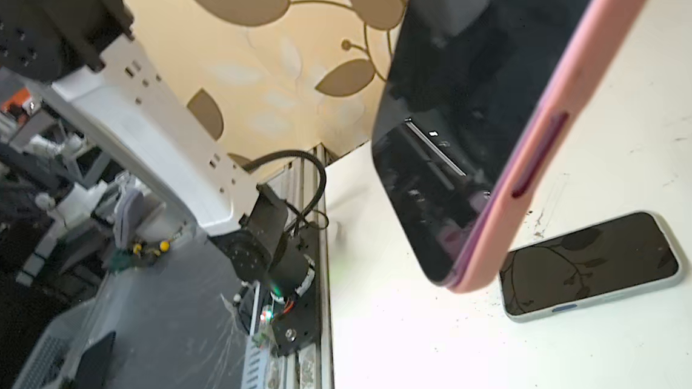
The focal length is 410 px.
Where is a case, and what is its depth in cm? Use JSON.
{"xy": [603, 42], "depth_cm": 7.9}
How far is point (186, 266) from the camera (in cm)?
75.3
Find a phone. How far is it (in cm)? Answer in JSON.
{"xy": [589, 263], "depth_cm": 37.0}
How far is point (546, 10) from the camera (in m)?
0.087
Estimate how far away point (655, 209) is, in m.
0.381
